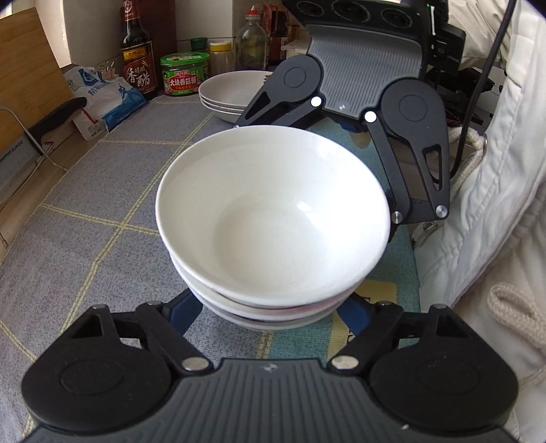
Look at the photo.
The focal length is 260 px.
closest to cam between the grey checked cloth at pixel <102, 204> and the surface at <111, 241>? The surface at <111, 241>
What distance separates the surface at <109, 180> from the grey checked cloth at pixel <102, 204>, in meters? 0.04 m
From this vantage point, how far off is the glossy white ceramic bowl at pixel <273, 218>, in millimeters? 155 mm
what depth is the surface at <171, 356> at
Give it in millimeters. 61 mm
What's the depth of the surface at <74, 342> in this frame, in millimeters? 55 mm
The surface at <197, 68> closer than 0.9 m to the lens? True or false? True
